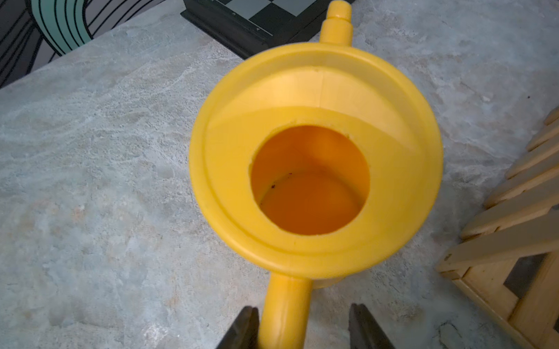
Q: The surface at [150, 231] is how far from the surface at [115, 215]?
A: approximately 3.5 cm
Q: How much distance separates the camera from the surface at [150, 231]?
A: approximately 20.0 cm
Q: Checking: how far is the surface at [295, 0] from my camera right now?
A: approximately 26.2 cm
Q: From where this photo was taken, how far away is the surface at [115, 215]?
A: approximately 20.9 cm
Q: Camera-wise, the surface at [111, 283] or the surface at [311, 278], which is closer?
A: the surface at [311, 278]
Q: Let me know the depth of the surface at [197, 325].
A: approximately 16.8 cm
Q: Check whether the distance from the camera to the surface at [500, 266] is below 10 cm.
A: no
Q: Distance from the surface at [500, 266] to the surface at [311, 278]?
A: approximately 16.3 cm
